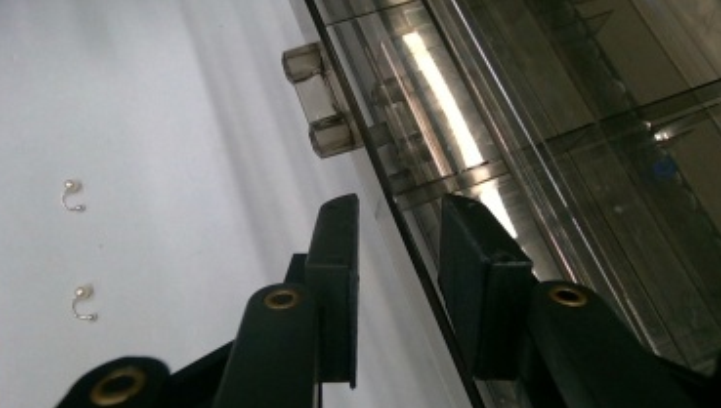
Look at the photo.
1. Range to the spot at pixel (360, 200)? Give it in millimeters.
205 millimeters
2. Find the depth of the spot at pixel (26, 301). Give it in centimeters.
18.8 centimeters
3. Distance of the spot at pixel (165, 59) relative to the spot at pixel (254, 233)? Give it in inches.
4.3 inches
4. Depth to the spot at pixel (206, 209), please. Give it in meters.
0.201 meters
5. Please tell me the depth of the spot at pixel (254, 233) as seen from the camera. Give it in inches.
7.8 inches
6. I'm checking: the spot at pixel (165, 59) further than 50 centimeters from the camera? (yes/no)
No
